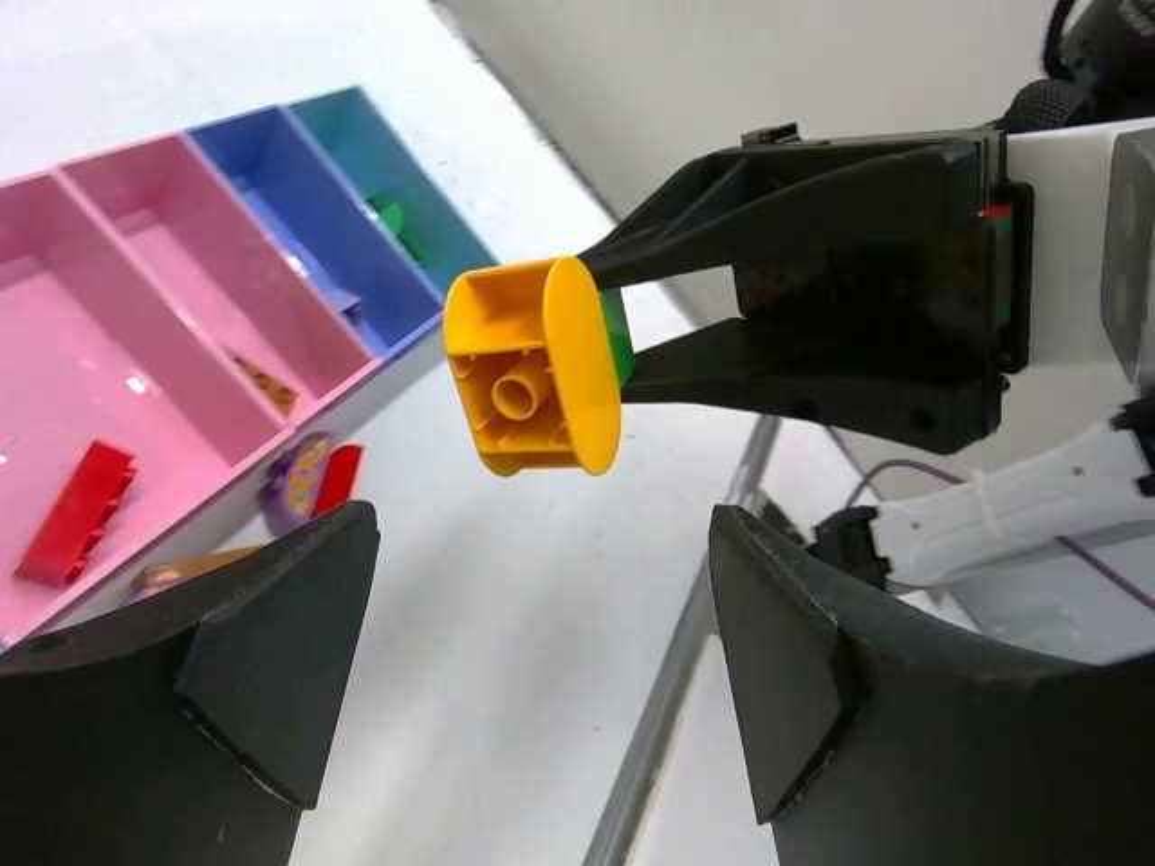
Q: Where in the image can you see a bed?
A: I don't see a bed.
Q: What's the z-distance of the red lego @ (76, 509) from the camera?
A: About 32.1 cm from the camera.
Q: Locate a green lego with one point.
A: (385, 219)
